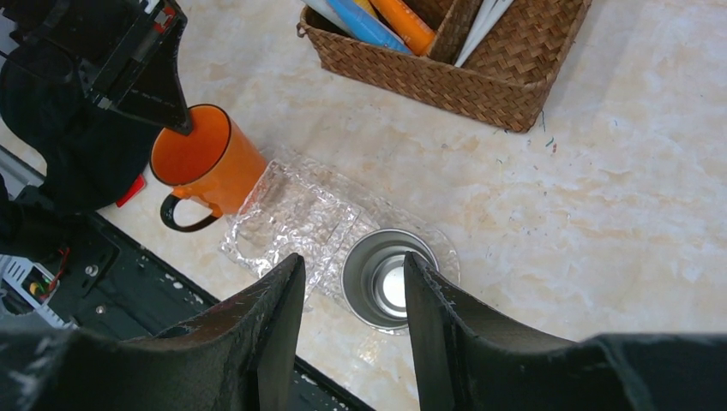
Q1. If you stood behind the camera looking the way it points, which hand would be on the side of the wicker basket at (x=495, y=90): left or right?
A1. right

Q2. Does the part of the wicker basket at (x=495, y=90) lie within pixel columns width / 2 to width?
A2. yes

